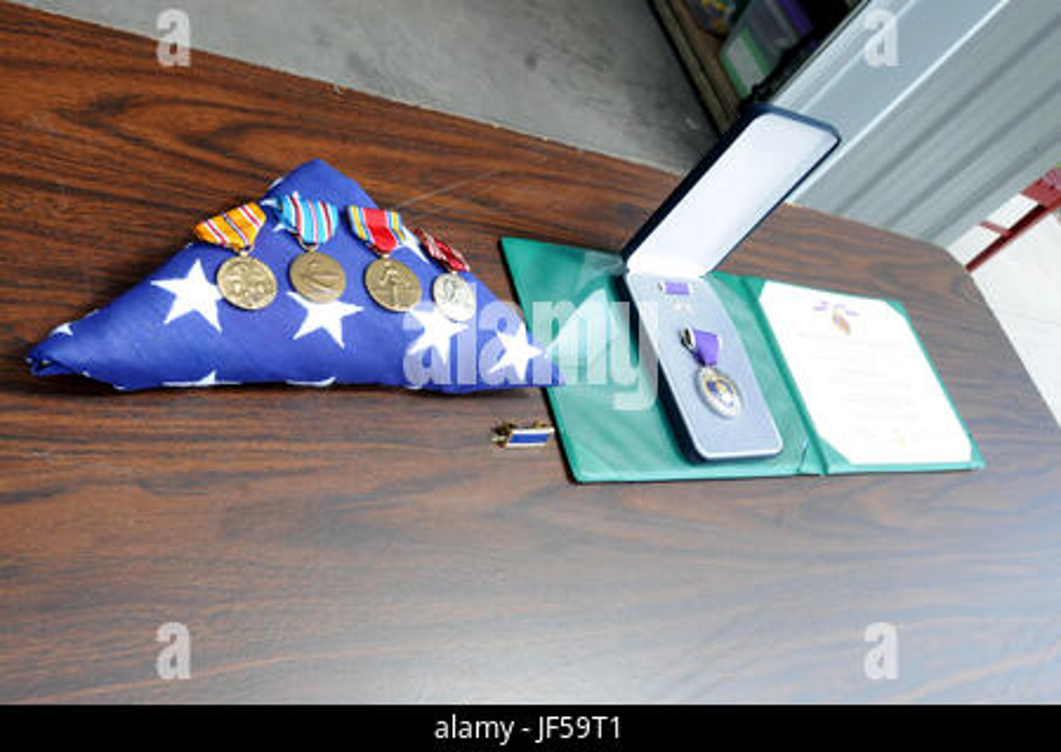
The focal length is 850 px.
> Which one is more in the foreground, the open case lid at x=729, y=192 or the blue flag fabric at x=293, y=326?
The blue flag fabric.
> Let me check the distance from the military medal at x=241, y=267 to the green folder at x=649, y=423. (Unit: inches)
11.4 inches.
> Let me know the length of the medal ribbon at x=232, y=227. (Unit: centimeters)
3.8 centimeters.
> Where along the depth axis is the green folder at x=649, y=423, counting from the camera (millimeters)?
592 millimeters.
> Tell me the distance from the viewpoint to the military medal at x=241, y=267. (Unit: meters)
0.457 meters.
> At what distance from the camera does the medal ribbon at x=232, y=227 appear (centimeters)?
46.0 centimeters.
